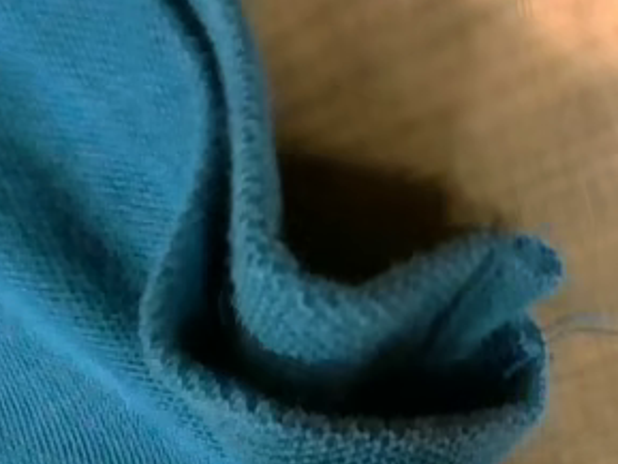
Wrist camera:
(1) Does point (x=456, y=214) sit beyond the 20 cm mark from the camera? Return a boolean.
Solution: false
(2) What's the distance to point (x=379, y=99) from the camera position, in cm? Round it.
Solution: Around 8 cm.
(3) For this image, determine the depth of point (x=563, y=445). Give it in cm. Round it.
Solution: 8 cm from the camera.
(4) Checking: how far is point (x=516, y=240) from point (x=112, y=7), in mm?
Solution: About 55 mm.
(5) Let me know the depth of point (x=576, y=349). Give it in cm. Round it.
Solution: 8 cm or so.
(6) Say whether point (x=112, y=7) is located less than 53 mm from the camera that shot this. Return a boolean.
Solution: false
